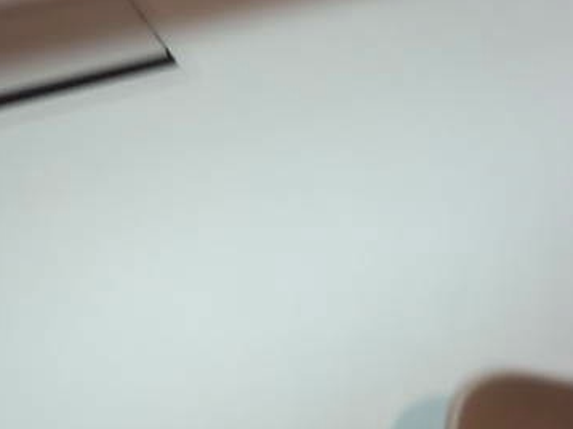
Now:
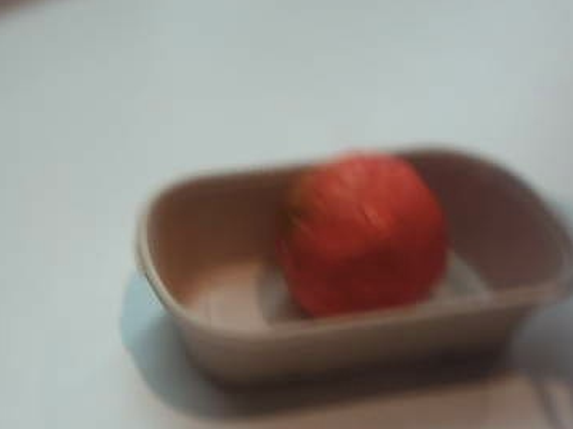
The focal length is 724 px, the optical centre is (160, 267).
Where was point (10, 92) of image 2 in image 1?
[305, 121]
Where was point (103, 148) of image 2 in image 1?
[391, 233]
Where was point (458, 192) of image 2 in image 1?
out of view
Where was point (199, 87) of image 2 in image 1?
[503, 176]
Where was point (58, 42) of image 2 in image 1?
[361, 61]
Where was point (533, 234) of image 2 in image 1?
out of view
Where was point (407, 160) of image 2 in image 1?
out of view
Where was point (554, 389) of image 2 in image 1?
out of view
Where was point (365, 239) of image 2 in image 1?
out of view
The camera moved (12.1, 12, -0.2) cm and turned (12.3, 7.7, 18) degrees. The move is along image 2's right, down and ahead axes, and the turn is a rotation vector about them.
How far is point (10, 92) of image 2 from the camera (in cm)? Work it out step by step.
In image 1: (305, 121)
Lens distortion: small
Without the rotation = (305, 121) rotated by (-12.3, -7.7, -18) degrees = (179, 256)
Disparity in x = 179 − 10 = 169 px
Pixels from centre = 179 − 160 = 19 px
Depth = (focal length × move right − pixels from centre × move ahead) ÷ disparity = (724 × 12.1 − 19 × (-0.2)) ÷ 169 = (8760.4 − (-3.8)) ÷ 169 = 8764.2 ÷ 169 = 51.9 cm
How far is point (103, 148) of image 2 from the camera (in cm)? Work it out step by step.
In image 1: (391, 233)
Lens distortion: small
Without the rotation = (391, 233) rotated by (-12.3, -7.7, -18) degrees = (292, 332)
Disparity in x = 292 − 103 = 189 px
Pixels from centre = 292 − 160 = 132 px
Depth = (focal length × move right − pixels from centre × move ahead) ÷ disparity = (724 × 12.1 − 132 × (-0.2)) ÷ 189 = (8760.4 − (-26.4)) ÷ 189 = 8786.8 ÷ 189 = 46.5 cm
